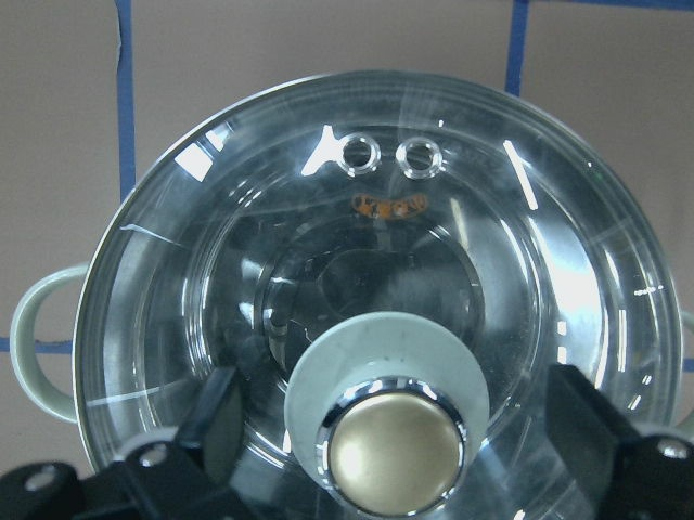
**Question:** Give me the range from the camera to the spot at column 638, row 80. I need it in centimetres. No need to be exact. Number only.
**Answer:** 32

**Question:** Give me the range from the camera to the spot at column 667, row 146. I need it in centimetres. No need to be exact. Number only.
**Answer:** 33

**Question:** Give me the range from the camera to the spot at column 220, row 449. I need it in centimetres. No need to be exact. Number only.
**Answer:** 12

**Question:** Give me the range from the camera to the spot at column 550, row 460. I need it in centimetres. No need to be exact. Number only.
**Answer:** 22

**Question:** Give me the range from the camera to the spot at column 58, row 401. I need it in centimetres. No need to be exact. Number only.
**Answer:** 22

**Question:** Give me the range from the camera to the spot at column 182, row 259. I need it in centimetres. No need to be exact. Number only.
**Answer:** 21

